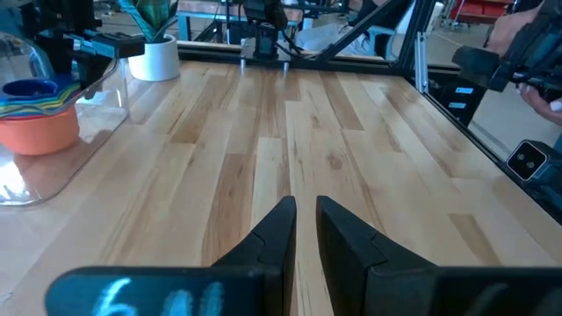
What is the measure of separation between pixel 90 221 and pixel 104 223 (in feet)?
0.051

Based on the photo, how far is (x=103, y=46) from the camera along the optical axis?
0.324 m

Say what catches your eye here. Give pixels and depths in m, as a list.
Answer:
- basket [53, 176]: 0.327 m

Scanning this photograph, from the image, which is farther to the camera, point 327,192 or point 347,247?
point 327,192

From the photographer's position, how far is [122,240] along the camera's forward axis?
0.873 ft

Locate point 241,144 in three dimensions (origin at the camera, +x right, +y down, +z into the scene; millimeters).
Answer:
(-61, -24, 417)

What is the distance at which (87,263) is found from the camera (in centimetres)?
24.3

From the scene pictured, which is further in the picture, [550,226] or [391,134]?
[391,134]

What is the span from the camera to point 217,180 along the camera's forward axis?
347 millimetres

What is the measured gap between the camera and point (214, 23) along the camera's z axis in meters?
1.675

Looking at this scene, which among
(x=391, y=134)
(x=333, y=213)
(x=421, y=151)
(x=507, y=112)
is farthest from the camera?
(x=507, y=112)

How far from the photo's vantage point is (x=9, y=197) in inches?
11.62

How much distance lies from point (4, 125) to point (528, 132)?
353.8 centimetres

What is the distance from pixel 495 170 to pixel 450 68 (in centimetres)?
47.3

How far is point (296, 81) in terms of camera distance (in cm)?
65.6

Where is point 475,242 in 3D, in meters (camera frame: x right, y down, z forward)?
(0.205, 0.087, 0.299)

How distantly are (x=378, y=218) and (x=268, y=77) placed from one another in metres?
0.454

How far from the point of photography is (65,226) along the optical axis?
0.895 feet
